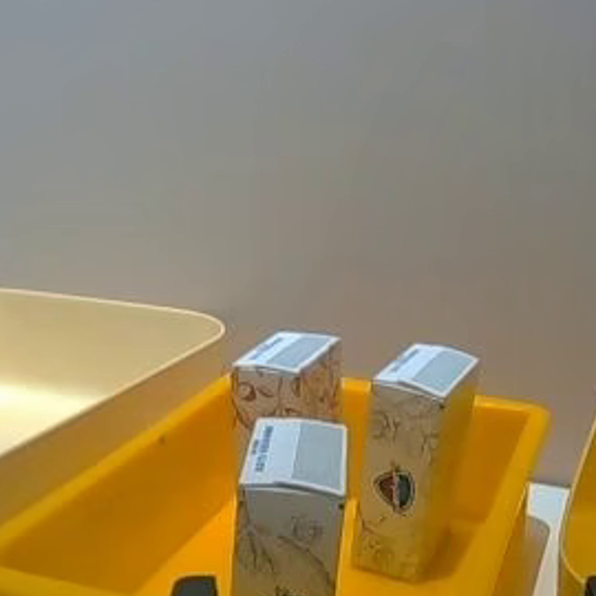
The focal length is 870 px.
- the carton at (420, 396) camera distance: 37.7cm
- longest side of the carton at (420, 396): 11.2cm
